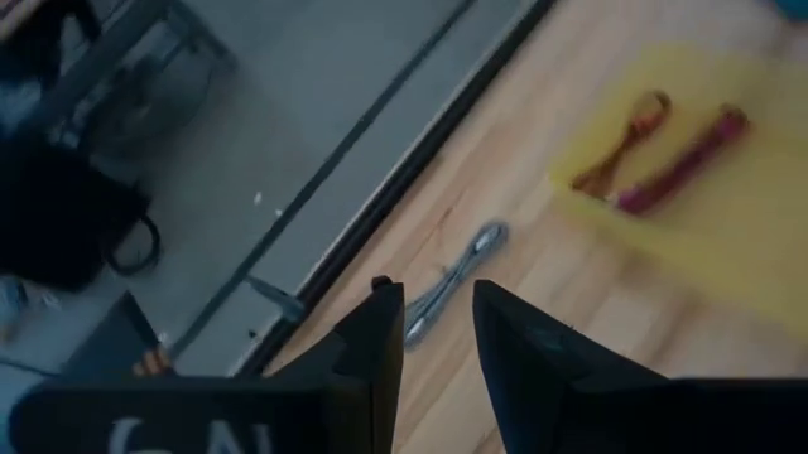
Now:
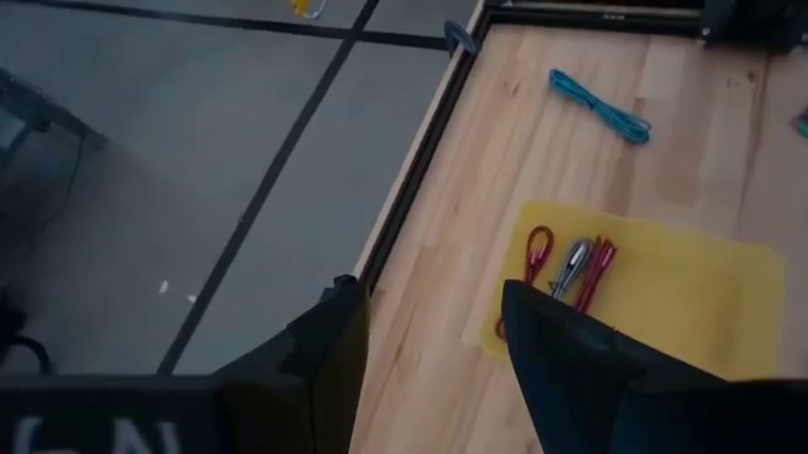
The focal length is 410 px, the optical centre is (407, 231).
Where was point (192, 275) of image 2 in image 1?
[283, 192]
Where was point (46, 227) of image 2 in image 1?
[178, 132]
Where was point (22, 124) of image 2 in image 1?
[177, 41]
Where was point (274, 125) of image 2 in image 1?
[386, 66]
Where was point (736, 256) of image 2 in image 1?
out of view
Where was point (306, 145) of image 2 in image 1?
[411, 88]
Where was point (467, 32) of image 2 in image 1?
out of view
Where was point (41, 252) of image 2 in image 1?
[171, 152]
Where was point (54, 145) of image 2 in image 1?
[199, 65]
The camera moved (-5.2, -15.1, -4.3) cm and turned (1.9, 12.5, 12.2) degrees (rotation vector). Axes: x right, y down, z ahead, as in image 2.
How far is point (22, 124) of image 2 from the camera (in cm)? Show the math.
Same point in image 1: (177, 41)
Lens distortion: small
With the camera's turn undone = (177, 41) rotated by (-1.9, -12.5, -12.2) degrees = (3, 96)
Disparity in y = 96 - 124 = -28 px
Pixels from centre = 96 - 231 = -135 px
Depth = (focal length × move down - pixels from centre × move ahead) / disparity = (410 × (-15.1) - (-135) × (-4.3)) / (-28) = (-6191 - 580.5) / (-28) = -6771.5 / (-28) = 241.8 cm
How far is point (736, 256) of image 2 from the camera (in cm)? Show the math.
Same point in image 1: out of view, so can't triangulate
Estimated depth ≈ 46.0 cm
